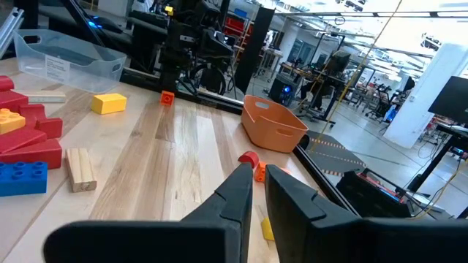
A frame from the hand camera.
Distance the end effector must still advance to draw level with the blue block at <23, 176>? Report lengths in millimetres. Around 125 mm forward.
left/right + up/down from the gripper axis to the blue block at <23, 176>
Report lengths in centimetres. The gripper should go 24.1 cm to the left and 7.7 cm down.
